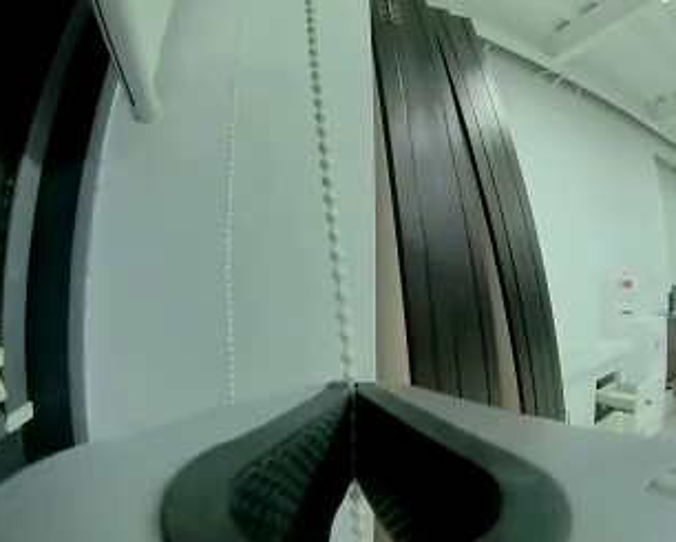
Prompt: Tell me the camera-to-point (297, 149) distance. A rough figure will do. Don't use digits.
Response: twenty-eight centimetres

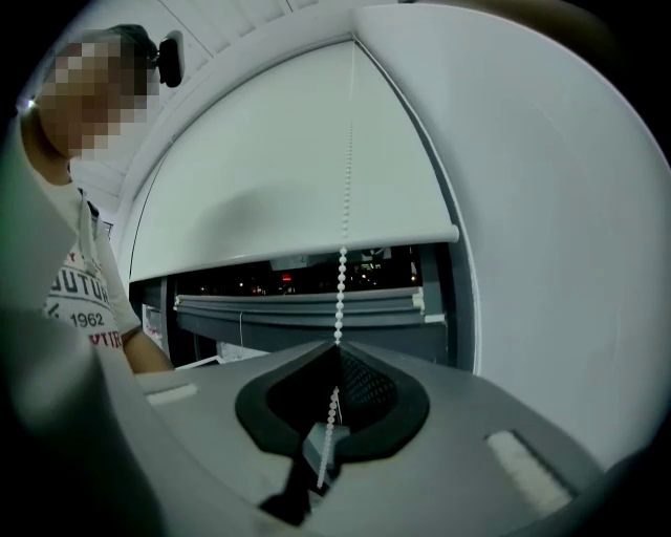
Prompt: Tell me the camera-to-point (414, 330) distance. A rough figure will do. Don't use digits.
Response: twenty-five centimetres

